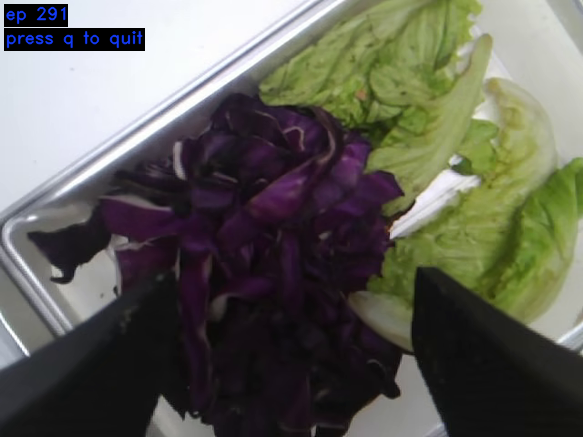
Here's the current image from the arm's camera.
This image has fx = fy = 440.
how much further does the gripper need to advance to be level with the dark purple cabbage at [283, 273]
Approx. 0.038 m.

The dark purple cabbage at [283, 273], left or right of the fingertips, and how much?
0.004 m to the left, roughly.

